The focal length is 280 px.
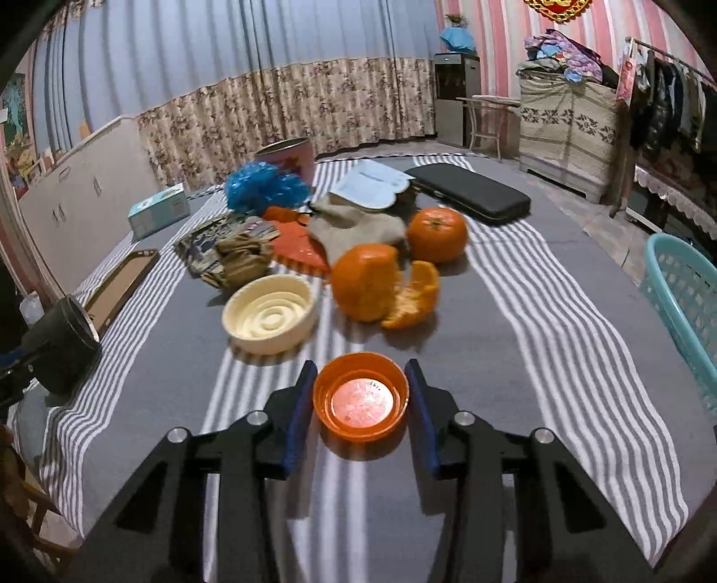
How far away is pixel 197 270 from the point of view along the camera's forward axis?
0.229 metres

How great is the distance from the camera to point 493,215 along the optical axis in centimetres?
23.7

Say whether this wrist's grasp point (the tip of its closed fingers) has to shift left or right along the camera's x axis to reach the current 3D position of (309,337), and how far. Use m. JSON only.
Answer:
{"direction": "left", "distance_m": 0.031}

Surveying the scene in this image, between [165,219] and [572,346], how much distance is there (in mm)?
527

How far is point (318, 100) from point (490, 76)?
5.582 ft

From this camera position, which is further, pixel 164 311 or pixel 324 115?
pixel 324 115

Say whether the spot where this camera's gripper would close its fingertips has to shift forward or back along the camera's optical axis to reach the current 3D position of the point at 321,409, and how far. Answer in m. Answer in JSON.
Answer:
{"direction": "back", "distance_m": 0.024}

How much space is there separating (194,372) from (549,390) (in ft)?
0.682

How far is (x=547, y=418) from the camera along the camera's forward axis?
0.102 m

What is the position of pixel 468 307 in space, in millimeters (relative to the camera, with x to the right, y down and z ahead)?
(69, 8, 167)

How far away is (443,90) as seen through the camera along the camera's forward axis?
2.152m

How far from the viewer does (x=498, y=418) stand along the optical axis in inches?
4.30

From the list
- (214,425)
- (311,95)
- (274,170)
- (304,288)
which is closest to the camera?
(214,425)

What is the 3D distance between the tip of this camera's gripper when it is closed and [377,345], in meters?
0.027

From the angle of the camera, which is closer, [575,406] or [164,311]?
[575,406]

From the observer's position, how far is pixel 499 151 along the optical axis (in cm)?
206.6

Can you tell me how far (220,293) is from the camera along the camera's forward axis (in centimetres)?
20.8

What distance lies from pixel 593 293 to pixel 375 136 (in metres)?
2.796

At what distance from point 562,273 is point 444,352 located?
0.133m

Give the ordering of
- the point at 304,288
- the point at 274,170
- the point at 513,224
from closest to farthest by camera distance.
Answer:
the point at 304,288
the point at 513,224
the point at 274,170

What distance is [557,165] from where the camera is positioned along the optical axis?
1.456 metres

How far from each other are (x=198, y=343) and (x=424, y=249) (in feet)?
0.574

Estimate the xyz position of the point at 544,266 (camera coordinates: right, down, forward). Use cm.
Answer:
(15.2, -2.3, 19.0)

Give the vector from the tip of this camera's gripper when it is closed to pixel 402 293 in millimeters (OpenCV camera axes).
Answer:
(24, -37, 30)

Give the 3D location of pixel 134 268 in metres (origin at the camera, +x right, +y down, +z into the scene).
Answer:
(-0.283, -0.032, 0.260)

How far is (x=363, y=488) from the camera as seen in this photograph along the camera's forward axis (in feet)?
0.308
